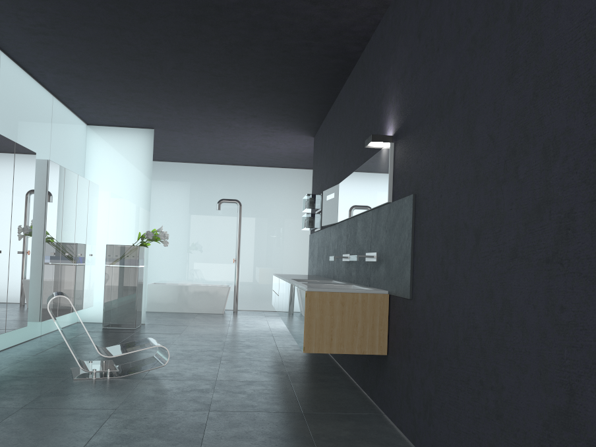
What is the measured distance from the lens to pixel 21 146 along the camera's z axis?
276 inches

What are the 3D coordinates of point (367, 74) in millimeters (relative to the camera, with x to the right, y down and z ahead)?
(774, -1659, 6578)

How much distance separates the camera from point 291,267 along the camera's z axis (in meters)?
15.3

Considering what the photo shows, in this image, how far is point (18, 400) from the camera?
199 inches

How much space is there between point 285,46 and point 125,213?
5.72 meters

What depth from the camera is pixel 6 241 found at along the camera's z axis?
6.64 m

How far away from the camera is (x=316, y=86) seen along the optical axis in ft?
27.3

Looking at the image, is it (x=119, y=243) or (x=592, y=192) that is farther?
(x=119, y=243)

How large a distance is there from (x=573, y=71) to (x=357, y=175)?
4.31 metres

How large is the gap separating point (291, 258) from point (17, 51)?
360 inches

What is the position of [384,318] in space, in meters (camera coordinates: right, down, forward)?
(0.75, 0.83, 5.06)

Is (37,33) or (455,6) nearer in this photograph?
(455,6)

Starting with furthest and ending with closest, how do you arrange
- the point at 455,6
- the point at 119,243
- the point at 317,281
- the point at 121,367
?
the point at 119,243
the point at 317,281
the point at 121,367
the point at 455,6

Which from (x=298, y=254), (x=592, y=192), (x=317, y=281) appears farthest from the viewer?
(x=298, y=254)

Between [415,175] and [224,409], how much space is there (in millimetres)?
2565

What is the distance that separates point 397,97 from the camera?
5.17 m

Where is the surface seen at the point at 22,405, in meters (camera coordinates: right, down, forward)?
(-2.34, 1.54, 4.90)

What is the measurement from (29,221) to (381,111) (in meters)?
4.59

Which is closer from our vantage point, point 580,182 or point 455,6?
point 580,182

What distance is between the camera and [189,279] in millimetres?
15032

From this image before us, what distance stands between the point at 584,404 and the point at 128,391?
14.5 ft

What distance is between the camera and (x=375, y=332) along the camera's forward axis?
16.5ft

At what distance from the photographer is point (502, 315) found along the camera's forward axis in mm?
2882
